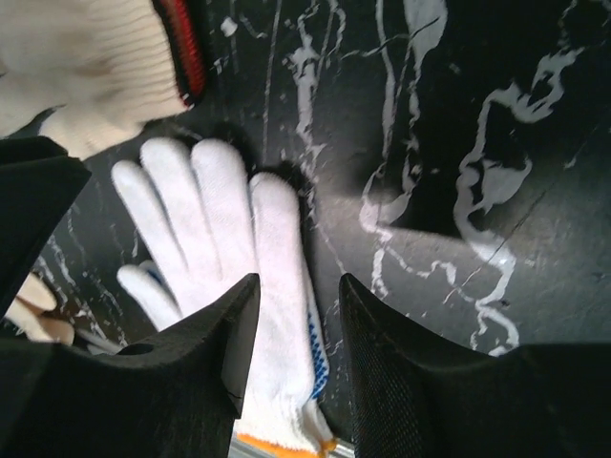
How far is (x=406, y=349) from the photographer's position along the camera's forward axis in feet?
0.245

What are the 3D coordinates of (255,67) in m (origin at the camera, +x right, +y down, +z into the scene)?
(-0.022, -0.070, 0.158)

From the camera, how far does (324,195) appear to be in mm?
172

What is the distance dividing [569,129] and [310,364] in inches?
6.49

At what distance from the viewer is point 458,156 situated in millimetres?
138

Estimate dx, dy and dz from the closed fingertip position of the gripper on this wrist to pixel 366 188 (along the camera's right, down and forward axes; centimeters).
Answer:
(2.8, -3.9, 1.1)

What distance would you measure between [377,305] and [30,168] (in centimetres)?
13.1

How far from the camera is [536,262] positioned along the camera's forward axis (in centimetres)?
14.3

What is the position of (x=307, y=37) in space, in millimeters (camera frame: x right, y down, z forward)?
(1, -75, 142)

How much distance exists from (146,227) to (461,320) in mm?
182

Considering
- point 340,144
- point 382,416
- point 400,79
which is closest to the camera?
point 382,416

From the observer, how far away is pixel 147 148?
193 millimetres

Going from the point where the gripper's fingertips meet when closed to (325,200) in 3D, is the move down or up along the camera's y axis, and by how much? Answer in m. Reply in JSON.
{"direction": "up", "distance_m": 0.034}

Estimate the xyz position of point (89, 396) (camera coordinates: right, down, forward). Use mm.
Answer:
(-22, 17, 38)

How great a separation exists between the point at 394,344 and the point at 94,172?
0.780 ft

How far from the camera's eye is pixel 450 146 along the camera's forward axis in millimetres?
137

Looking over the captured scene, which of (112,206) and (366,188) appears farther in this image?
(112,206)

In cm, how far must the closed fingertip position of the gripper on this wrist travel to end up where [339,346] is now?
8.3

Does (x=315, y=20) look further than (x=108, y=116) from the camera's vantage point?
No

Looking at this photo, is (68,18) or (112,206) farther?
(112,206)

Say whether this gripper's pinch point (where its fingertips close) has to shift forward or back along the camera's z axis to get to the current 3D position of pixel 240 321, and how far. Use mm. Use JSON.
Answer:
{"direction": "back", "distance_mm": 47}

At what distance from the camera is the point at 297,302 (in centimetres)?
19.6

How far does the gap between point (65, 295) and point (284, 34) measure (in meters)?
0.339

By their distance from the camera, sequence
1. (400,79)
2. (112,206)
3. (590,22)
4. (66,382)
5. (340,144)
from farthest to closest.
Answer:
(112,206) → (340,144) → (400,79) → (590,22) → (66,382)

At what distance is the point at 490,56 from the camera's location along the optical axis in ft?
0.390

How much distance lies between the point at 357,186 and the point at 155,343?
109mm

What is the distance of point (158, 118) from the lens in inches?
7.05
